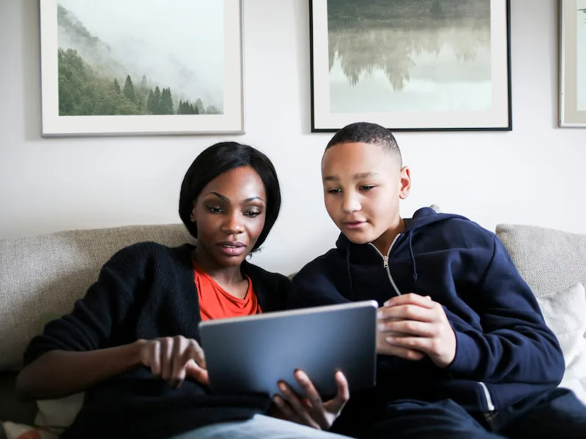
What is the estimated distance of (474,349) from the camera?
1094mm

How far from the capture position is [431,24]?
1.96 metres

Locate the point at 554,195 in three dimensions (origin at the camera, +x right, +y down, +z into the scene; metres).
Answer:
(0.97, -0.09, 2.01)

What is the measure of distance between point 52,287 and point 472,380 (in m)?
1.06

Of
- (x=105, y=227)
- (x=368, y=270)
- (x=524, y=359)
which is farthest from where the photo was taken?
(x=105, y=227)

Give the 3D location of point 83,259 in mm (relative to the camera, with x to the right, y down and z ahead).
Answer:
(-569, 109, 1504)

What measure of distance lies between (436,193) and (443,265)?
76 centimetres

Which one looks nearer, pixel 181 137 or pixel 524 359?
pixel 524 359

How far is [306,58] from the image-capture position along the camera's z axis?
1949mm

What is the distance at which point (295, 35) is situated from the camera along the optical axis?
1947 millimetres

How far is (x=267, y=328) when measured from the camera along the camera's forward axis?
2.93ft

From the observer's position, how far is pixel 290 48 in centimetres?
194

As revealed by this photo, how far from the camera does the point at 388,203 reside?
53.1 inches

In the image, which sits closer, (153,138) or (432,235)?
(432,235)

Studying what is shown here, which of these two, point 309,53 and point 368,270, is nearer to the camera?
point 368,270

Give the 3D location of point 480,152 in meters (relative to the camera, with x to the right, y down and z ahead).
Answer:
(0.69, -0.24, 1.98)

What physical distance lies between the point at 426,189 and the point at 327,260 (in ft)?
2.27

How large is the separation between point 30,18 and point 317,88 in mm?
1003

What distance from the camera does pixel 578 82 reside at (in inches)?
78.5

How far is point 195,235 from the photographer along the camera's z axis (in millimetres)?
1568

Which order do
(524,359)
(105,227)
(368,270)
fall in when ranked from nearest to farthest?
(524,359)
(368,270)
(105,227)

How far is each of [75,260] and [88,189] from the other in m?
0.45

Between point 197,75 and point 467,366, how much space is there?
1332 millimetres
